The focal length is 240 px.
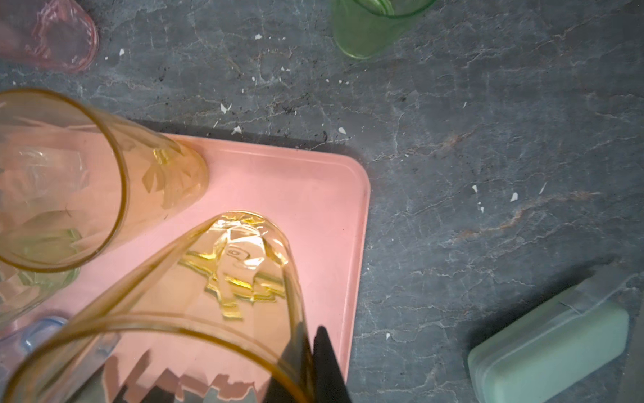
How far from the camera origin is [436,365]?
0.303 meters

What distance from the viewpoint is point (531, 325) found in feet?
0.913

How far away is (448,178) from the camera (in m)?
0.277

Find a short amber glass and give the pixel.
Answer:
[202, 281]

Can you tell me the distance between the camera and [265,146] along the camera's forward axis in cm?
24.2

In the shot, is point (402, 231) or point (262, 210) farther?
point (402, 231)

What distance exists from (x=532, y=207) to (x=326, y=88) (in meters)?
0.266

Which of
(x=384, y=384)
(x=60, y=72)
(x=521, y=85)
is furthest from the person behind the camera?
(x=384, y=384)

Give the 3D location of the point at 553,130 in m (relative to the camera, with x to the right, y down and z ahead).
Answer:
(0.254, -0.074, 0.282)

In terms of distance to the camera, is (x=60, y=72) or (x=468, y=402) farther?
(x=468, y=402)

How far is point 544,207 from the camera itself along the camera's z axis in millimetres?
292

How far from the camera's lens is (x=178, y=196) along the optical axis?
176 mm

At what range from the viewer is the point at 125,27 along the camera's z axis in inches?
8.96

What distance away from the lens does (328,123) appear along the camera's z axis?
25.7cm

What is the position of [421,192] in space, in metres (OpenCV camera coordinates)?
(0.109, -0.009, 0.276)

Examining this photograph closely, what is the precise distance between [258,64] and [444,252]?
281 mm

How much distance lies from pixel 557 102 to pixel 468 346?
277 millimetres

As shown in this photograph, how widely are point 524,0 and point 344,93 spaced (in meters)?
0.207
